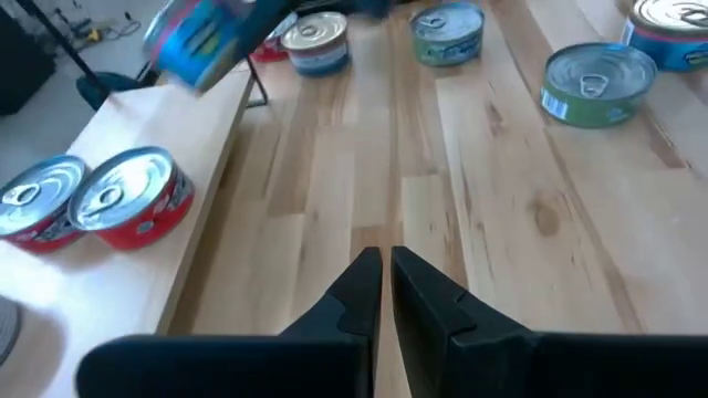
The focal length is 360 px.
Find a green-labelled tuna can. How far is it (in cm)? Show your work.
Pixel: (446, 25)
Opposite edges: (413, 34), (481, 34)
Size in the image = 481 - 413 = 68 px
True size ≈ 7.7 cm
Depth = focal length × true size / size in the image = 360 × 7.7 / 68 = 40.8 cm
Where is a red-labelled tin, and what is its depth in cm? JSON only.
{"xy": [134, 198], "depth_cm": 27.1}
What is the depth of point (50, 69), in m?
2.87
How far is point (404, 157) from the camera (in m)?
0.34
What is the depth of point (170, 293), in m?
0.25
